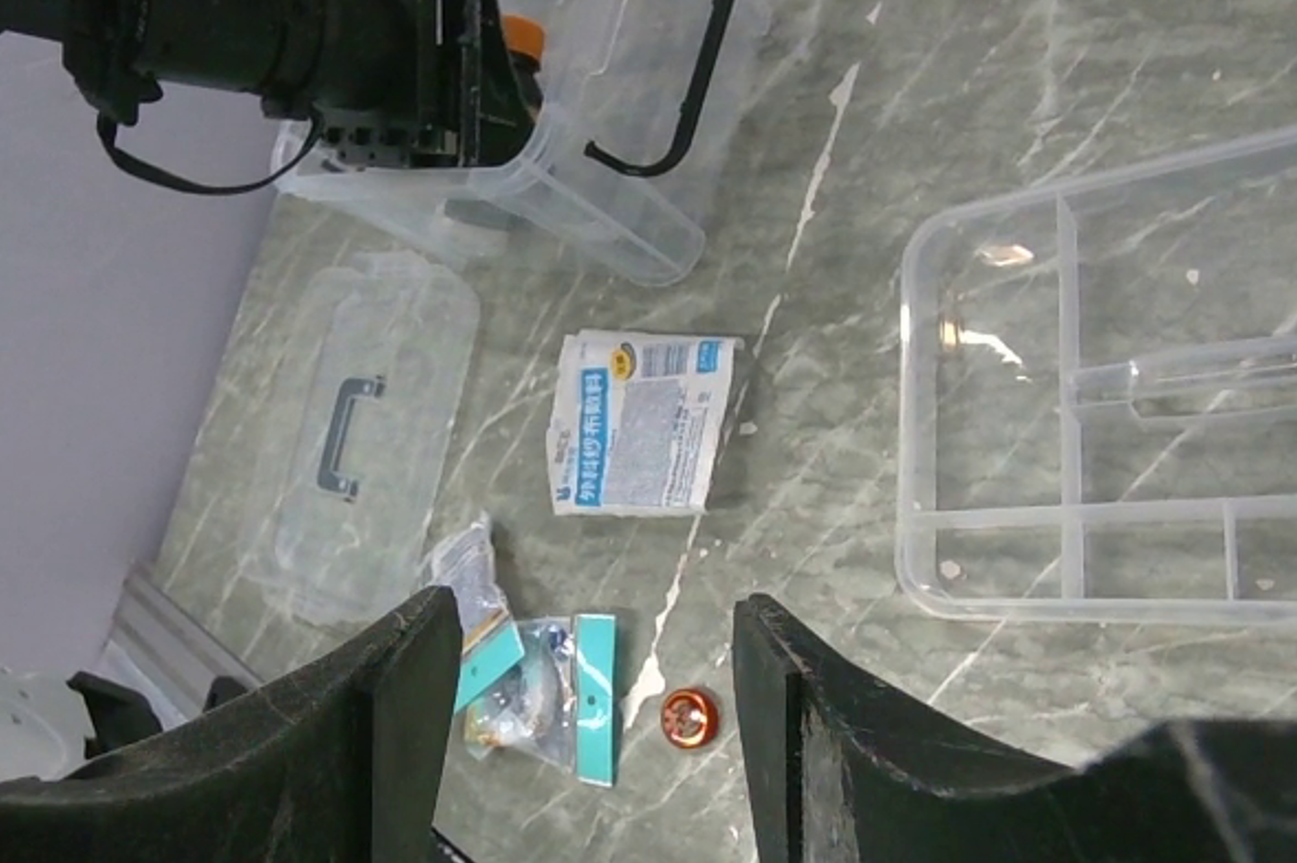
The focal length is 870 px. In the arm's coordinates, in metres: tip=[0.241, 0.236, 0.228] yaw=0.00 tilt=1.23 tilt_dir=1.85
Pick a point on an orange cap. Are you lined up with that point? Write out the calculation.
Orange cap: at (527, 38)
Going straight down, the gripper lands at: (984, 670)
Gap right in the image ≈ -0.165 m
Gap up in the image ≈ 0.311 m
Image right, in the arm's axes = (cos(yaw), sin(yaw)) = (cos(0.00), sin(0.00)) = (1.000, 0.000)
Image up, in the arm's axes = (-sin(yaw), cos(yaw)) = (0.000, 1.000)
Move = gap right × image right + gap up × image up = -0.165 × (1.000, 0.000) + 0.311 × (0.000, 1.000) = (-0.165, 0.311) m
Goal = tip + move = (0.241, 0.236) + (-0.165, 0.311) = (0.076, 0.547) m
Length of the move = √((-0.165)² + 0.311²) = 0.352 m
Lined up (within 0.02 m)? 0.352 ≥ 0.02, so no
